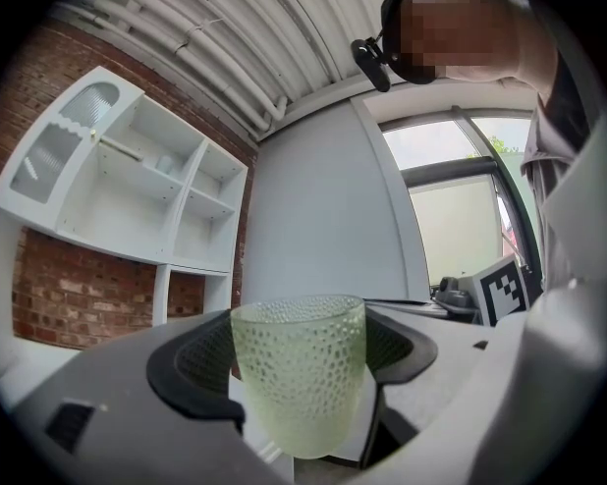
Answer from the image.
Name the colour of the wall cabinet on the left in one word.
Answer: White
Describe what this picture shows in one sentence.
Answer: A gripper holds a translucent textured cup in a room with an open-shelved cabinet on a brick wall, while a person stands near a window on the right.
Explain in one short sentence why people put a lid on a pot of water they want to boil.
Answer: A lid traps heat and steam, so the water boils faster.
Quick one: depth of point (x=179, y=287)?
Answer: 65.1 cm
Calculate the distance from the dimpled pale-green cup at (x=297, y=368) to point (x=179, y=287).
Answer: 92.3 cm
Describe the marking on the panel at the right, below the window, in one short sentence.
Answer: It has a black-and-white square pattern like a fiducial marker.
